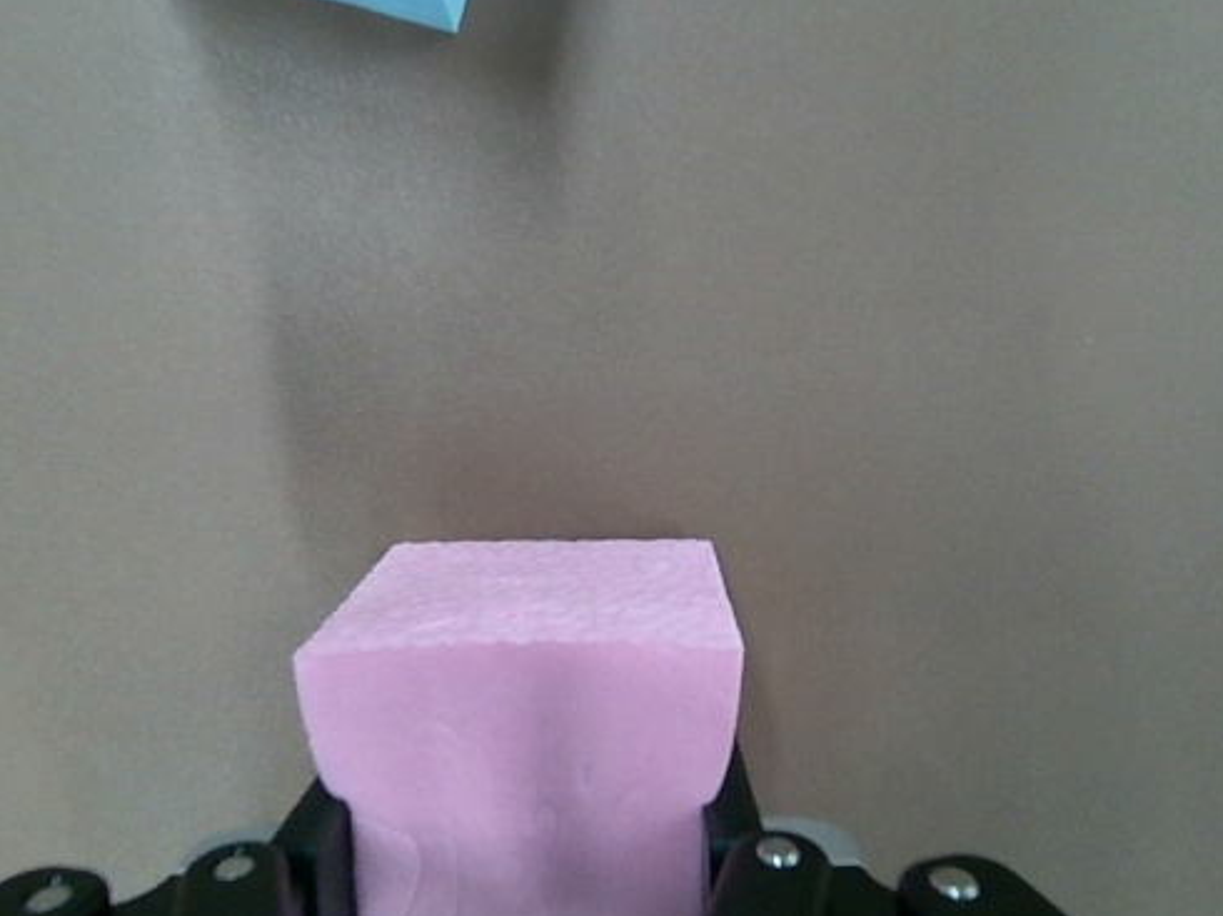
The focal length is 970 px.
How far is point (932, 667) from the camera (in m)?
0.189
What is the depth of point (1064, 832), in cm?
19.4
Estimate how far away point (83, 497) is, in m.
0.181
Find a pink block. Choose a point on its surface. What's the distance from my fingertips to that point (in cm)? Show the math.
Where the fingertips would meet: at (539, 767), depth ≈ 16.4 cm
Pink block: at (515, 700), depth ≈ 12.1 cm
Forward = object depth - fingertip depth = 12.1 - 16.4 = -4.3 cm
Right of the fingertips ≈ 0.0 cm
Down from the fingertips ≈ -2.4 cm
Distance = √(forward² + right² + down²) = √((-4.3)² + 0.0² + (-2.4)²) = 4.9 cm
